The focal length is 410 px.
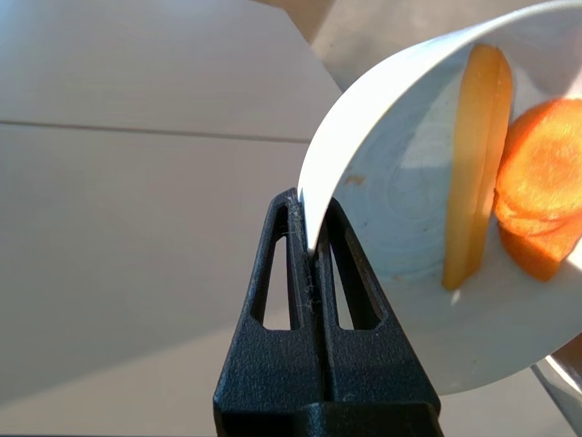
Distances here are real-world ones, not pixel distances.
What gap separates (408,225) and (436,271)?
2.7 centimetres

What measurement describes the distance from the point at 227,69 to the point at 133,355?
36.6cm

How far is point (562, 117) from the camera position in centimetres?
13.5

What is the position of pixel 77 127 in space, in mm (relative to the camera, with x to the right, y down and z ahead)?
(-176, -75, 332)

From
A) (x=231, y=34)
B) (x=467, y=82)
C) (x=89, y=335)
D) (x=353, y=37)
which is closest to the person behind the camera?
(x=467, y=82)

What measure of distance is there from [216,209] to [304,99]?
0.263 m

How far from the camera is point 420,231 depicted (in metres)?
0.174

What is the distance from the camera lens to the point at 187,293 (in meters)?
0.300

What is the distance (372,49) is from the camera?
27.24 inches

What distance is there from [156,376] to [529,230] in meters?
0.220

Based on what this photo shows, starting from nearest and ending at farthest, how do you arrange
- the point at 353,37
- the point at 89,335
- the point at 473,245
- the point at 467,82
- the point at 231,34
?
the point at 467,82
the point at 473,245
the point at 89,335
the point at 231,34
the point at 353,37

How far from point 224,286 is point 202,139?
161 mm

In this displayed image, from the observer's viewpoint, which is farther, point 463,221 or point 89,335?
point 89,335

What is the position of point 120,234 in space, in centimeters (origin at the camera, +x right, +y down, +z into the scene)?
(-12.5, 1.2, 29.7)

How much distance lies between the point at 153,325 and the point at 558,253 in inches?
9.11

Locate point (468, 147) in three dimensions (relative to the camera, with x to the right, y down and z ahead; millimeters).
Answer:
(57, -23, 138)

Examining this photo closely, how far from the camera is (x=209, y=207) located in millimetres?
359

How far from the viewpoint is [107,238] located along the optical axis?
0.290 meters

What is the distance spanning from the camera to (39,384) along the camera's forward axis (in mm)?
220

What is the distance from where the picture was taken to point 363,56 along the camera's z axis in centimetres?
70.7

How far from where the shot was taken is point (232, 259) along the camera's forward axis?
0.341 m

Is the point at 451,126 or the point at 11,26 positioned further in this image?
the point at 11,26
